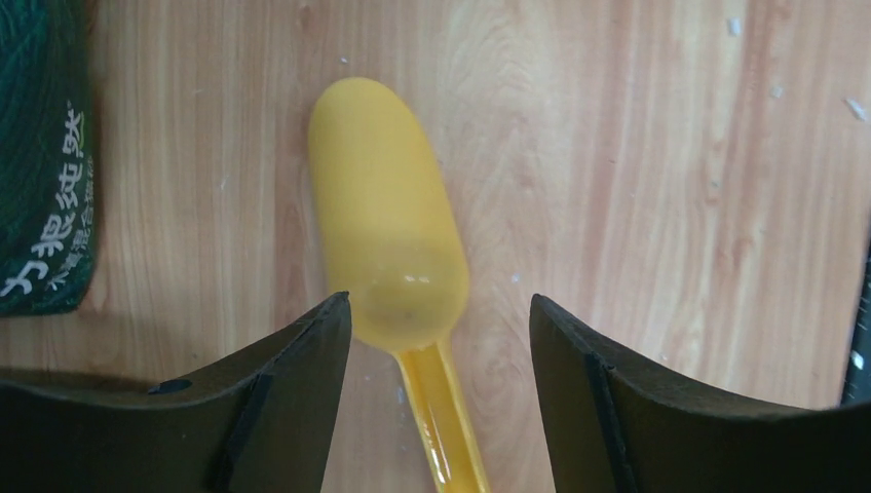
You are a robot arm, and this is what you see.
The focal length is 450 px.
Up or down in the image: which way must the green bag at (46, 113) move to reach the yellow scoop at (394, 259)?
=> down
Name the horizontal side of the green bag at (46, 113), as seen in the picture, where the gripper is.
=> right
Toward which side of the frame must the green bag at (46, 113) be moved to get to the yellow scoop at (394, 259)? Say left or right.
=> right
